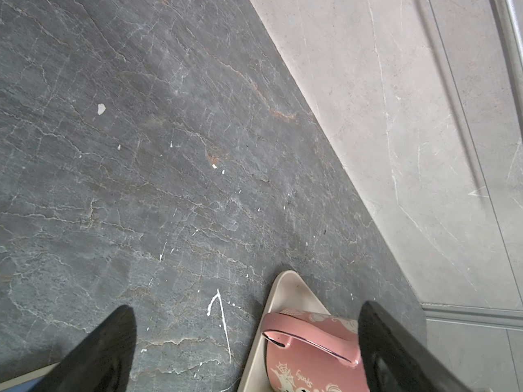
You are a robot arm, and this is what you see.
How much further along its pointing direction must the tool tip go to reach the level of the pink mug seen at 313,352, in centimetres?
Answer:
10 cm
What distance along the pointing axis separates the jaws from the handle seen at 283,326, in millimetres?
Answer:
114 mm
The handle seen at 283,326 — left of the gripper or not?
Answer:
no
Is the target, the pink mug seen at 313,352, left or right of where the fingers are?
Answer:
right
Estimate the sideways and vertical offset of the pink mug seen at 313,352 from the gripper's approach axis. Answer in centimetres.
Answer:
right 6 cm, down 19 cm
